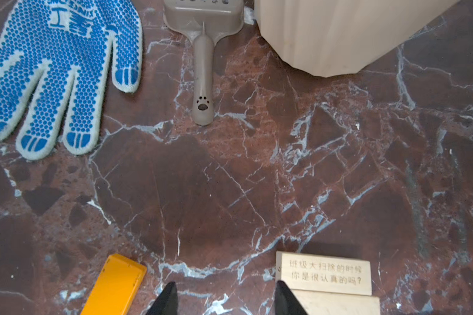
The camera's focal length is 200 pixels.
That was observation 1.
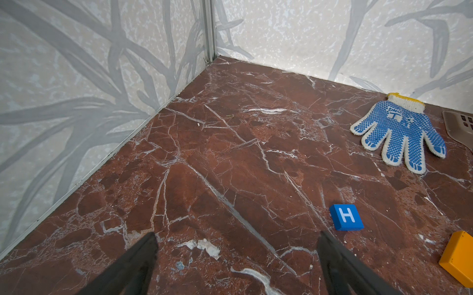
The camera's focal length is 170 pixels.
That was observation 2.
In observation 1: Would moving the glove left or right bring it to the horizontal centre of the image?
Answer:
right
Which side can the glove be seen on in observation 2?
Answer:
right
